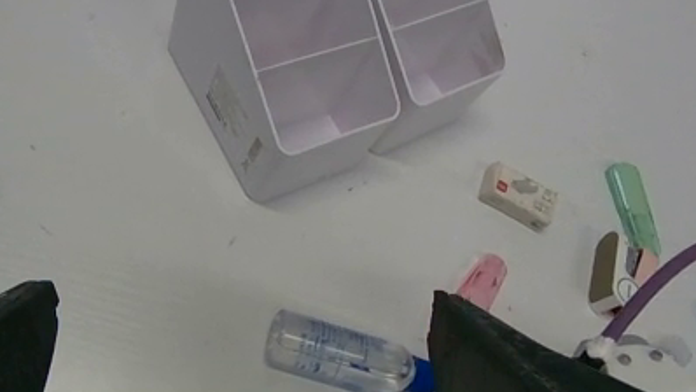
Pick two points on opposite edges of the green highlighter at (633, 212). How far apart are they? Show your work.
Actual size ~ 7.6 cm
Edge pixels: (619, 162), (645, 249)
Size in pixels = sqrt((645 - 619)**2 + (249 - 162)**2) = 91 px
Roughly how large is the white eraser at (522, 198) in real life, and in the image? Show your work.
Actual size ~ 5.7 cm
Edge pixels: (485, 178), (551, 214)
Size in pixels = sqrt((551 - 485)**2 + (214 - 178)**2) = 75 px
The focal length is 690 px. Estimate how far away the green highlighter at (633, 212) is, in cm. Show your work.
Distance = focal length * actual size / size in pixels = 690 * 7.6 / 91 = 57.6 cm
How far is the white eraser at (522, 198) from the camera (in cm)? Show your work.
Distance = focal length * actual size / size in pixels = 690 * 5.7 / 75 = 52.4 cm
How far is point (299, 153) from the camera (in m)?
0.408
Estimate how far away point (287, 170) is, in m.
0.428
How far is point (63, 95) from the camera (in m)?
0.458
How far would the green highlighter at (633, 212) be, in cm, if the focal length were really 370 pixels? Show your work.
Distance = focal length * actual size / size in pixels = 370 * 7.6 / 91 = 30.9 cm
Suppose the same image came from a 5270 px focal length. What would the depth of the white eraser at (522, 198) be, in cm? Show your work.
Distance = focal length * actual size / size in pixels = 5270 * 5.7 / 75 = 400.5 cm
